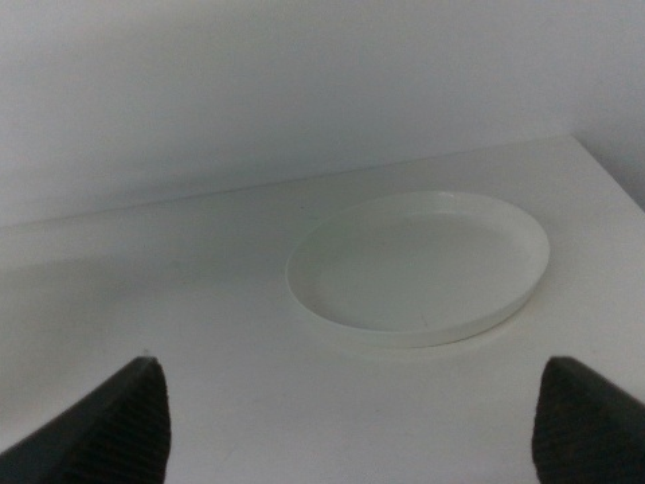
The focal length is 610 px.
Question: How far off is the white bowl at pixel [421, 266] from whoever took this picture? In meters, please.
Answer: I'd say 0.45m.

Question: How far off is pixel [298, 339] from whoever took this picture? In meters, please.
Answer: I'd say 0.41m.

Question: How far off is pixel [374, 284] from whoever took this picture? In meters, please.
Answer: I'd say 0.44m.

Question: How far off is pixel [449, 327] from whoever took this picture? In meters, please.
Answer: I'd say 0.36m.

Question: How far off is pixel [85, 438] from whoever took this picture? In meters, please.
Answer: I'd say 0.08m.

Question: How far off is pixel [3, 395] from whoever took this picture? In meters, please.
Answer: I'd say 0.41m.

